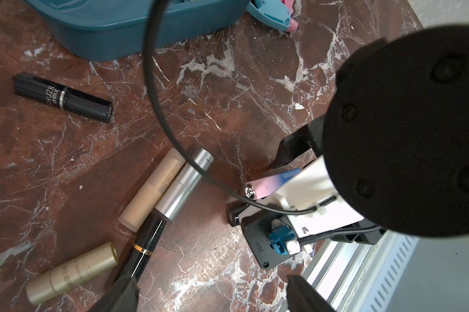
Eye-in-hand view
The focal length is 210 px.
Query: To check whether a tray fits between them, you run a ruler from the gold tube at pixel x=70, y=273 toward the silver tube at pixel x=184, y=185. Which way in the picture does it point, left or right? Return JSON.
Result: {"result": "right"}
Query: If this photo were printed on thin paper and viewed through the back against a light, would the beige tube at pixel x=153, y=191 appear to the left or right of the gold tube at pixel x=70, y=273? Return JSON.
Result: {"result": "left"}
